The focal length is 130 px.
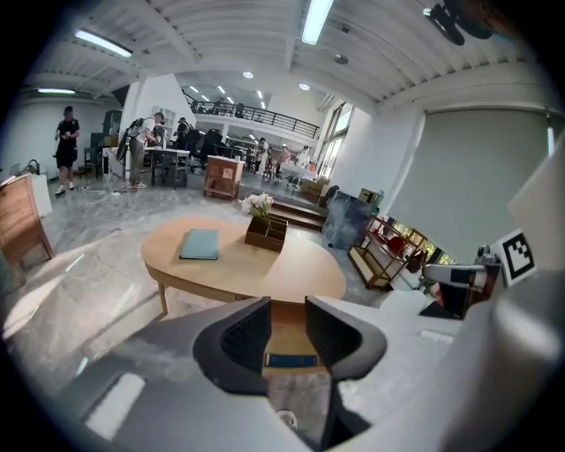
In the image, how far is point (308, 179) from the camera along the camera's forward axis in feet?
11.725

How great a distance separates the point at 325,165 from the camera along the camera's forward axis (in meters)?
4.089

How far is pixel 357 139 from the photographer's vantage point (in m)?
2.442

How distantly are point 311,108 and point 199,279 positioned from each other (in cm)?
600.2

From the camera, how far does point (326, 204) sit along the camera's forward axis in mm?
2995

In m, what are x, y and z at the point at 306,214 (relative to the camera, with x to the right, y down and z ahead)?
(0.398, -0.280, 2.483)

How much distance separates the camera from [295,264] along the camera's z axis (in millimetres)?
620

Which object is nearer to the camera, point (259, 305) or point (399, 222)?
point (259, 305)

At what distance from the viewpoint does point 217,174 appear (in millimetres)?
2105

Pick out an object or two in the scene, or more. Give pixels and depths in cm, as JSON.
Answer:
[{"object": "drawer", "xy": [287, 324], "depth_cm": 45.8}]

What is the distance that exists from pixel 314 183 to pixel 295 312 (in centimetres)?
350.1

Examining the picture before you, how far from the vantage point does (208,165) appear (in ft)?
6.593

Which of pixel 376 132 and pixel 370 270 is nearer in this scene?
pixel 370 270

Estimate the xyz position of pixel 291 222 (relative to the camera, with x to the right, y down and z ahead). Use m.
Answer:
(0.102, -0.115, 2.217)

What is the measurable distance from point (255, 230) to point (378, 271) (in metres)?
1.484

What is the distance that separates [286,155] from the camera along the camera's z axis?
4027mm

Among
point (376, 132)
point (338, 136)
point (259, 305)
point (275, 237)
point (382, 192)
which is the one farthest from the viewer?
point (338, 136)

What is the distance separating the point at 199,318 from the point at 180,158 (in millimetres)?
3283
